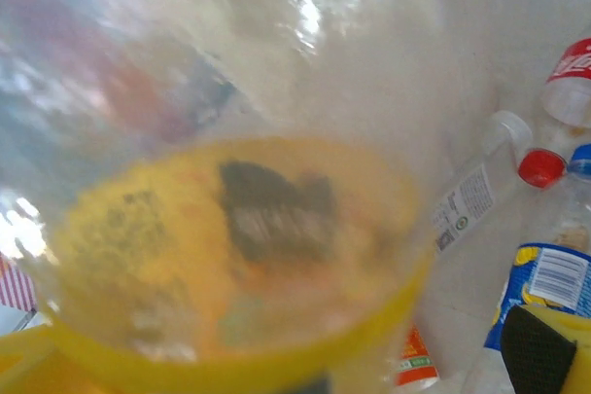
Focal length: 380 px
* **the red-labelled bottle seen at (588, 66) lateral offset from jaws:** 0.223 meters to the right
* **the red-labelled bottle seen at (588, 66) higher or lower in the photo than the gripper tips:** Higher
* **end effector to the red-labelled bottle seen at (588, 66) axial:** 0.246 meters
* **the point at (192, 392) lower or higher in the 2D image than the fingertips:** Lower
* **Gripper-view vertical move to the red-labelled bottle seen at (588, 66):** Up
